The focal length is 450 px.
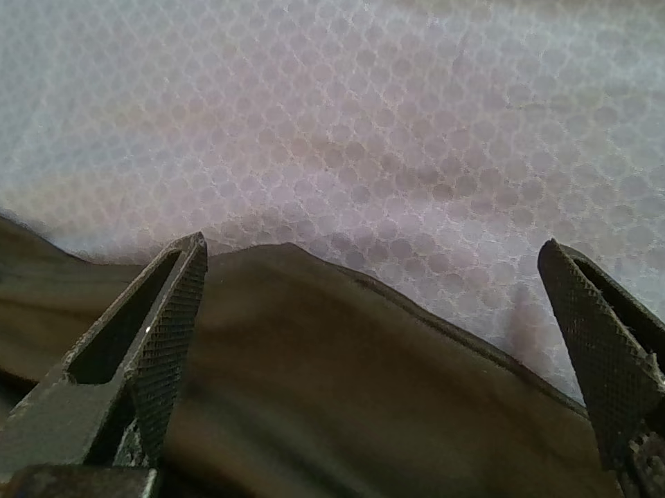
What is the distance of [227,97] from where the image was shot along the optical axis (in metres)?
0.167

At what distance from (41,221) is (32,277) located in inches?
1.22

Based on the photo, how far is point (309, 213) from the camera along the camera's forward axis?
156 millimetres

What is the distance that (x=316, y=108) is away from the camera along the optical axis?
0.513ft

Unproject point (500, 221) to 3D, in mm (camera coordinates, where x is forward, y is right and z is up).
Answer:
(138, 53, 8)

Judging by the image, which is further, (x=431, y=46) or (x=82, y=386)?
(x=431, y=46)

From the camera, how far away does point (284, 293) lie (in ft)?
0.468

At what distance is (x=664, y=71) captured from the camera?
12.5cm

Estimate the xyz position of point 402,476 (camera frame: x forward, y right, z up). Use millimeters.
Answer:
(139, 22, -71)

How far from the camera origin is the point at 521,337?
137 millimetres

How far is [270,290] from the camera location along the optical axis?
142 mm

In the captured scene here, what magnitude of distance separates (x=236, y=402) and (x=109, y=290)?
60 mm

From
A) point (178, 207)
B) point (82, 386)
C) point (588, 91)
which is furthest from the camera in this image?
point (178, 207)

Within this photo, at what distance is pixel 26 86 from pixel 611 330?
0.765ft

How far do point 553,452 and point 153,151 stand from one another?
0.565ft

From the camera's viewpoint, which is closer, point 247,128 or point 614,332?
point 614,332

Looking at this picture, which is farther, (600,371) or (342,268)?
(342,268)

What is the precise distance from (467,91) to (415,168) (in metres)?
0.029

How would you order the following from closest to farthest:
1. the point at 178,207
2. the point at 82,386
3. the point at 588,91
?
the point at 82,386 < the point at 588,91 < the point at 178,207

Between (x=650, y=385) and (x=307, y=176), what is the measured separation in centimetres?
11.5

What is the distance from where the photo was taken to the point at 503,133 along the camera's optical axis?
0.138m

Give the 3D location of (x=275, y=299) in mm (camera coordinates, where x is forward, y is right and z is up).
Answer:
(143, -18, -16)

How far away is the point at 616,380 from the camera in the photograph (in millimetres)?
79
